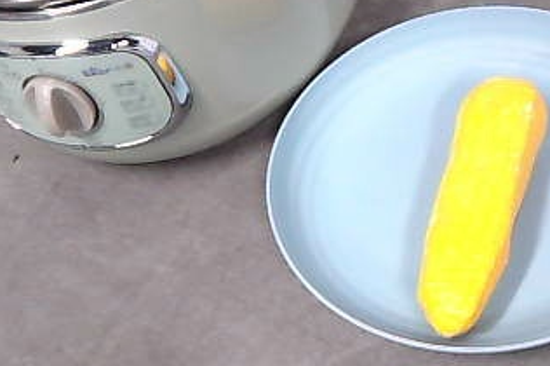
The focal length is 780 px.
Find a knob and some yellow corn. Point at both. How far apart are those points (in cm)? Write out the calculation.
Knob: at (60, 103), depth ≈ 38.3 cm
Yellow corn: at (505, 115), depth ≈ 36.9 cm
Gap in the image plane ≈ 21.2 cm
Depth gap = 38.3 - 36.9 = 1.4 cm
Distance = √(gap in the image plane² + depth gap²) = √(21.2² + 1.4²) = 21.2 cm
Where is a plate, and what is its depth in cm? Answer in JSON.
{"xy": [361, 143], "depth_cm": 42.9}
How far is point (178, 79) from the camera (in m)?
0.380
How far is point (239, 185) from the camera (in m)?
0.449
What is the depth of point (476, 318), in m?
0.351
